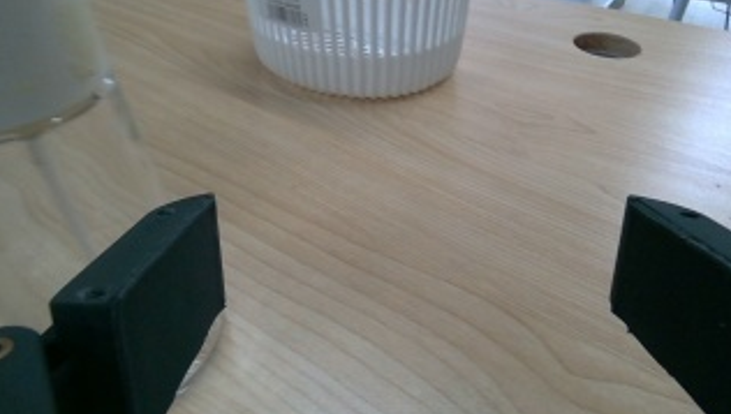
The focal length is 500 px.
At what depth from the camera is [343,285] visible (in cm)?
20.5

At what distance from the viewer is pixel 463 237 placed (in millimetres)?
225

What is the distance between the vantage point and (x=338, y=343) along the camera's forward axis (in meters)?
0.18

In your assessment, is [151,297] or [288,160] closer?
[151,297]

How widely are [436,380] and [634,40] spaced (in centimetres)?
34.2

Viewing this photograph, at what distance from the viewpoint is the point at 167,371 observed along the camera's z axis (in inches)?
3.04

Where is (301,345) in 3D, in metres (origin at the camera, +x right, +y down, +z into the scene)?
(-0.023, 0.050, 0.184)

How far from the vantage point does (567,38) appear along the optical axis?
0.39 meters

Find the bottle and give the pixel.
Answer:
[1, 91]

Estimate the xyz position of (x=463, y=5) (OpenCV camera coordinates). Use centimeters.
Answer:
(6.1, -12.4, 30.5)

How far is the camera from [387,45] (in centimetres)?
28.9

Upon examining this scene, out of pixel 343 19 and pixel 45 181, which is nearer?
pixel 45 181

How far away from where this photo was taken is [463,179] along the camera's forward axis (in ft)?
0.84

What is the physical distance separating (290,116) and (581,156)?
0.555ft

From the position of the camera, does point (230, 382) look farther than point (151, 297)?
Yes

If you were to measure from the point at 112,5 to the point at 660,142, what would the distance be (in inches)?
18.17

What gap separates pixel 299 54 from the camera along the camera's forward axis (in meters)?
0.31

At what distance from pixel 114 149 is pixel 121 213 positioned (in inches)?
0.68
